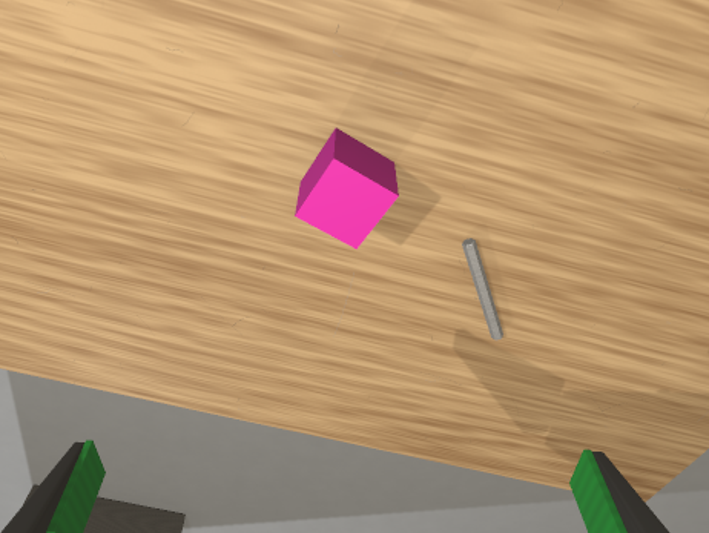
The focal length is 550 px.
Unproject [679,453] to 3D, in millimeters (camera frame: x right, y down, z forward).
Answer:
(189, 110, 340)

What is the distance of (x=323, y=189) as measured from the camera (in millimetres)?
205

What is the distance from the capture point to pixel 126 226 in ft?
0.809

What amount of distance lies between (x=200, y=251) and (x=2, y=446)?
1.678 meters

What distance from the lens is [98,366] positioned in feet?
0.987

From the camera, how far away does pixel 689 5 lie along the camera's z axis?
197 millimetres

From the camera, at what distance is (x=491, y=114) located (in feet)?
0.716

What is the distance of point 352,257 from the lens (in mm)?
257

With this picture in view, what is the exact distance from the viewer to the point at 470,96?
0.701ft

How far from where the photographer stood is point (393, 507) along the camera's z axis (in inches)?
66.03

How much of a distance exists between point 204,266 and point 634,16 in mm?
196

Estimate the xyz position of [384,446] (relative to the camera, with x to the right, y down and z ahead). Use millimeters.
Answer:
(18, 110, 340)

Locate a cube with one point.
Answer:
(347, 189)
